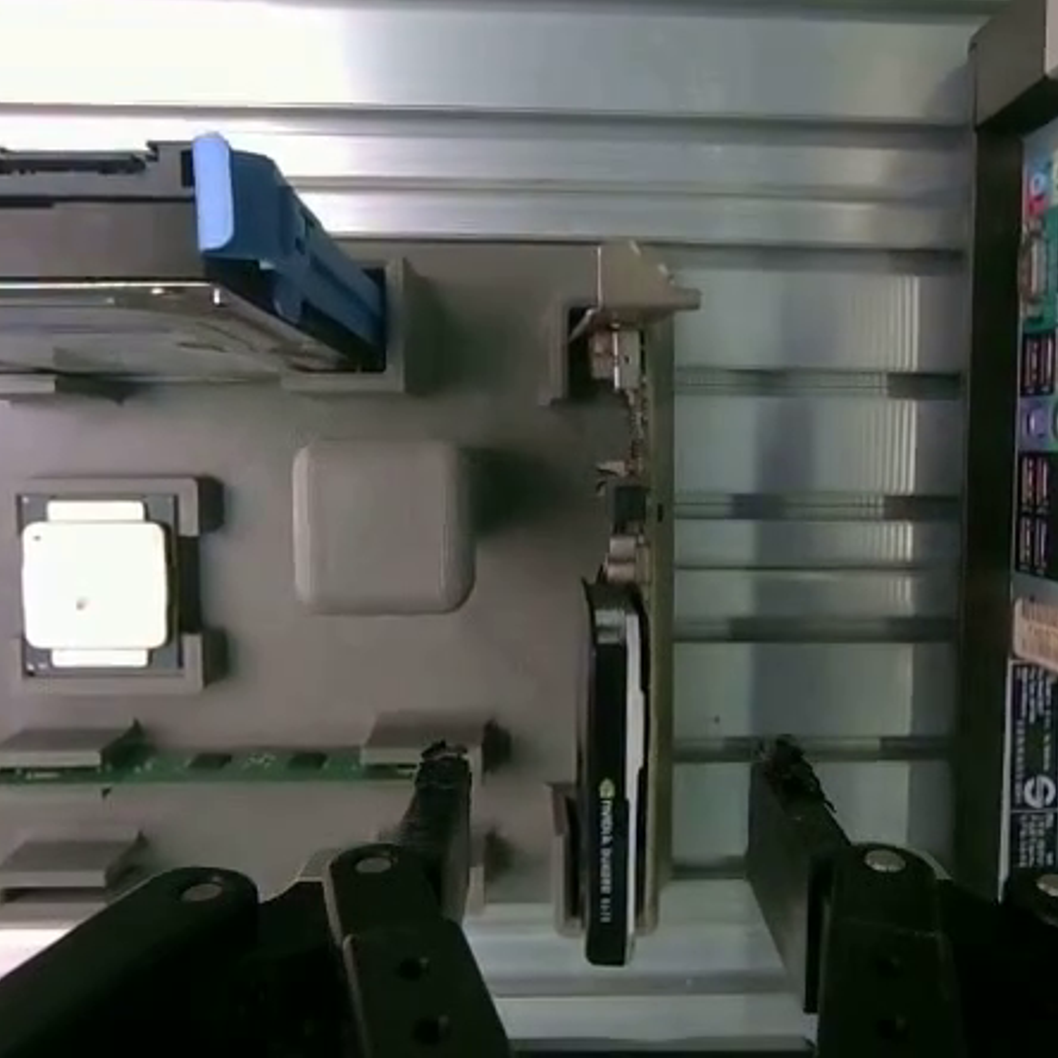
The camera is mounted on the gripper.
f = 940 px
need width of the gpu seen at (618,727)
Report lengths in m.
0.015 m
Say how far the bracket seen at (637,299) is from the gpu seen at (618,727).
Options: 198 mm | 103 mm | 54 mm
103 mm
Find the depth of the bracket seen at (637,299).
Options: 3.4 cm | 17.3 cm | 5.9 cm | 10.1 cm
17.3 cm
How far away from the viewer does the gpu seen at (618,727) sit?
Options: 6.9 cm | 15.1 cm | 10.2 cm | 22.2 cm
22.2 cm
